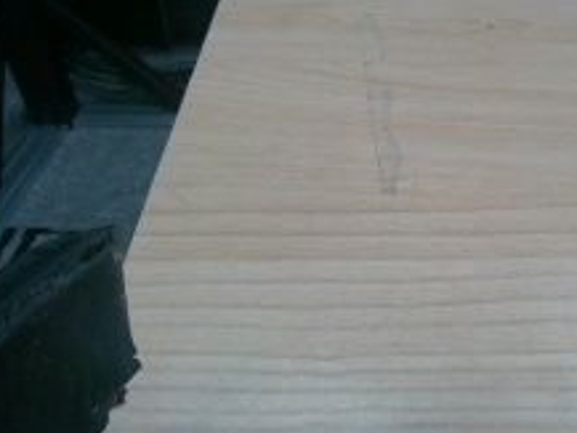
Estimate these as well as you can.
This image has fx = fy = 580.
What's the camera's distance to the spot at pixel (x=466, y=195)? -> 18.5 cm.
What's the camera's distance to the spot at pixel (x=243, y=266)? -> 16.8 cm.
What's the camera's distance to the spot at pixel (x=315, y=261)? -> 16.8 cm.
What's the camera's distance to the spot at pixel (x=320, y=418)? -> 13.2 cm.
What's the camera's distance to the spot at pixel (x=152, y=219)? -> 18.7 cm.
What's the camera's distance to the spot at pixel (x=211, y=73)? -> 24.8 cm.
